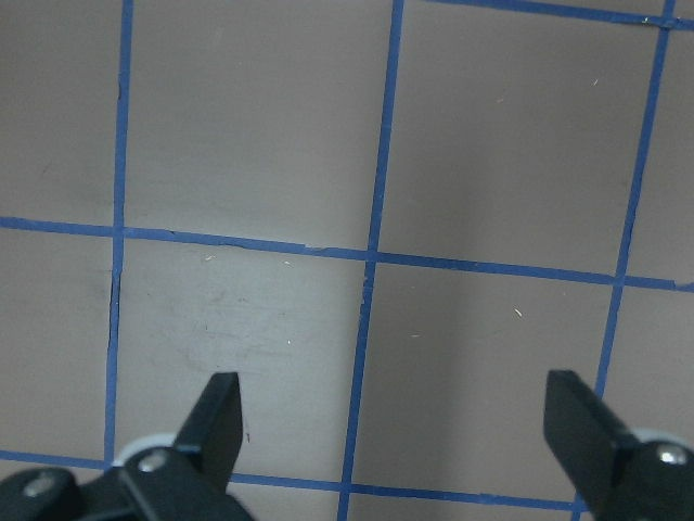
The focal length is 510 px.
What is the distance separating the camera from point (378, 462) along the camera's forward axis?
51.4 cm

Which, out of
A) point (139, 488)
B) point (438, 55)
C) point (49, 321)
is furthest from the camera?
point (49, 321)

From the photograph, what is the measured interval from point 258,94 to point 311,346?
0.796 ft

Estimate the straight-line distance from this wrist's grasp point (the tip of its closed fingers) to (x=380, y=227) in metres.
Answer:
0.330

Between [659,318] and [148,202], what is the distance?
0.505 meters

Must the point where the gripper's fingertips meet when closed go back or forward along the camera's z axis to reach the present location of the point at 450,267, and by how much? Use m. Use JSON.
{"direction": "forward", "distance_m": 0.328}

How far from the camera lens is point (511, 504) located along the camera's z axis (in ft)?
1.711

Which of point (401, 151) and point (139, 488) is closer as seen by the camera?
point (139, 488)

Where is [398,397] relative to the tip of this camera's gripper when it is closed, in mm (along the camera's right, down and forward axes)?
(31, 99, 346)

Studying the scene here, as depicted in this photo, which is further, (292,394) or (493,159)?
(292,394)

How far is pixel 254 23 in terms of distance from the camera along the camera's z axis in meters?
0.455

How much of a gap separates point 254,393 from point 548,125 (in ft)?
1.249

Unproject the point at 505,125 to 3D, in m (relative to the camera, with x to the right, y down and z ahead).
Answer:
(0.139, -0.124, 0.470)

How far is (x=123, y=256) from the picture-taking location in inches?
19.04

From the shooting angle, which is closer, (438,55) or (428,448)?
(438,55)

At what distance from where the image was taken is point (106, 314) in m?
0.491

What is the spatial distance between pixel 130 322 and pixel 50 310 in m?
0.078

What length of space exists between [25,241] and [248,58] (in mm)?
274

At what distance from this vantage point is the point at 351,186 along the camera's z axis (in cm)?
47.6

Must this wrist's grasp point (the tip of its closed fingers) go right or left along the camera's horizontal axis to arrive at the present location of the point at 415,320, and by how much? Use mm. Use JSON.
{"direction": "right", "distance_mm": 47}

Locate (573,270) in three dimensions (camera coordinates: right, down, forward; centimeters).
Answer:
(20.9, 1.1, 48.8)

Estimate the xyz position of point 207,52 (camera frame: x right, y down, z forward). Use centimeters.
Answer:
(-13.4, -18.7, 45.9)

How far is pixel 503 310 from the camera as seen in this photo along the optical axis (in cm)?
49.3

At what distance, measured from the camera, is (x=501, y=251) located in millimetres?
485

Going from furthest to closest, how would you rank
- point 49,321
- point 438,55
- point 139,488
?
point 49,321 > point 438,55 > point 139,488

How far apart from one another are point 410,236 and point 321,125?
0.132 meters

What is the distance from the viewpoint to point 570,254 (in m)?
0.486
